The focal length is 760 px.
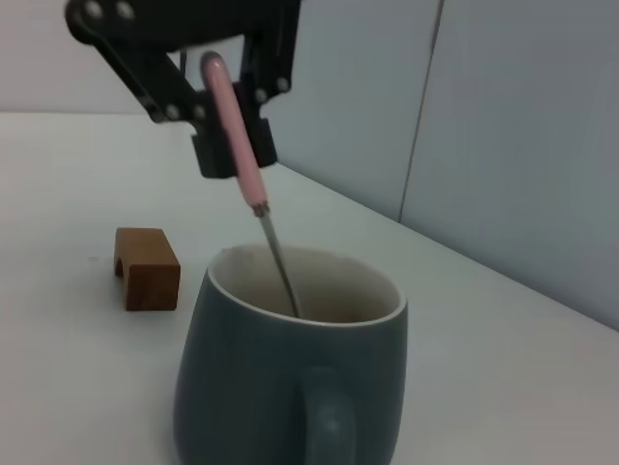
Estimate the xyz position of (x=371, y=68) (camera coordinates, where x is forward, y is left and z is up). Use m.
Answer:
(0.693, -0.057, 0.150)

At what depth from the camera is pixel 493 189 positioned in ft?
1.978

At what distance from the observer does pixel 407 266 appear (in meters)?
0.580

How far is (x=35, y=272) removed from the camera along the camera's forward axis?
465mm

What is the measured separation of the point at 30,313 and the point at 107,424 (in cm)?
11.1

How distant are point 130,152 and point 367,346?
545mm

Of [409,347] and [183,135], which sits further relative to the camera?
[183,135]

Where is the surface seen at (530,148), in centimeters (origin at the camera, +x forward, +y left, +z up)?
(57.1, -16.5, 6.3)

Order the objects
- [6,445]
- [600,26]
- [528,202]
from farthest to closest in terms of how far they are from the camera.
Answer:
[528,202] → [600,26] → [6,445]

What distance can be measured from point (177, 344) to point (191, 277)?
0.090m

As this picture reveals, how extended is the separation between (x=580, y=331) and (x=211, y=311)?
0.323 m

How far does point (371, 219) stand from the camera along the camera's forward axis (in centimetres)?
67.6

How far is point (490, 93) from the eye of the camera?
0.593 metres

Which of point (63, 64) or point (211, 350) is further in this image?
point (63, 64)

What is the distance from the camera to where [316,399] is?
9.97 inches

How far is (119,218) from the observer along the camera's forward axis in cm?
57.8

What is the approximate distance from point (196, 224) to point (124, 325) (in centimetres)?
18.1

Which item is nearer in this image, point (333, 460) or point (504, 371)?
point (333, 460)

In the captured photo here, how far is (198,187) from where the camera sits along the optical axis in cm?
68.7

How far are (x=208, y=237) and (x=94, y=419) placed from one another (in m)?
0.248

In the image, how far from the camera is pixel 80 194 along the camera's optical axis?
0.617 metres

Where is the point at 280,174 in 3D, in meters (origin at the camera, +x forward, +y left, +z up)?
(0.775, 0.030, 0.059)

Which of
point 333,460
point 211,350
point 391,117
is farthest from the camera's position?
point 391,117
